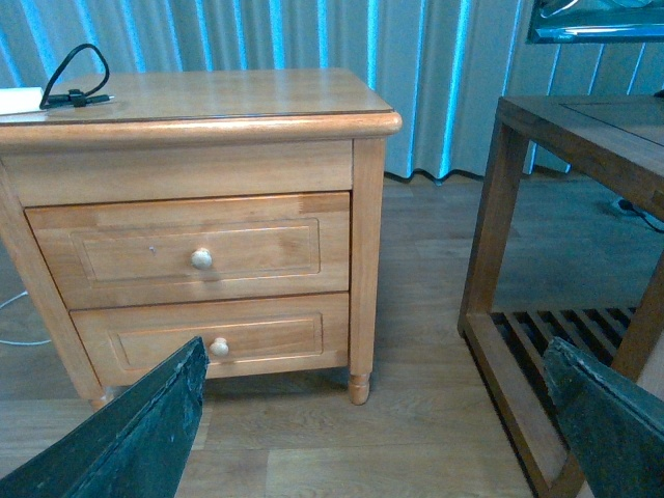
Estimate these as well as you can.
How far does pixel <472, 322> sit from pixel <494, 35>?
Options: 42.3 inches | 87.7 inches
42.3 inches
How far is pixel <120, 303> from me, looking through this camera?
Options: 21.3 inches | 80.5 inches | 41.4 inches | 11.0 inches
21.3 inches
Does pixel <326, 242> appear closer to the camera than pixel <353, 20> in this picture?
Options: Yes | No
Yes
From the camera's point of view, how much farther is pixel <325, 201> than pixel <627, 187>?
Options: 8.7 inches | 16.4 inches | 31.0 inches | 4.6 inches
4.6 inches
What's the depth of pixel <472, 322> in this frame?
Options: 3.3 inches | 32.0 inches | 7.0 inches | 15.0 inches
32.0 inches
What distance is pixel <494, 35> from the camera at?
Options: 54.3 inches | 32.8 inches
54.3 inches
